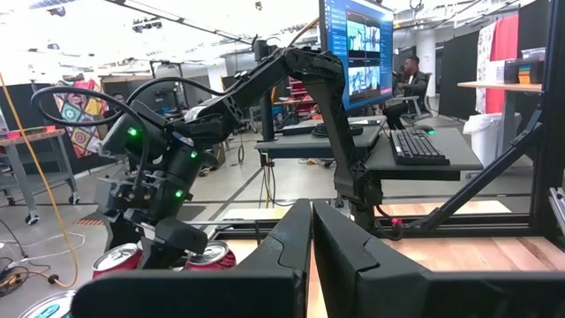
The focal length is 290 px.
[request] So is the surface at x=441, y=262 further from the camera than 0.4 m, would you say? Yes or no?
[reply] yes
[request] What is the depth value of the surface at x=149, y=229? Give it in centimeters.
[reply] 37.2
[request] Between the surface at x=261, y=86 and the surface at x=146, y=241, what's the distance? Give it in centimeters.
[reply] 27.9
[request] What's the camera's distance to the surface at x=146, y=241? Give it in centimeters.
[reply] 34.9
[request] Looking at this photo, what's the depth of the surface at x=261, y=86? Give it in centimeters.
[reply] 45.9
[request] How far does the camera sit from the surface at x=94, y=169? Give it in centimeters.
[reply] 483.1
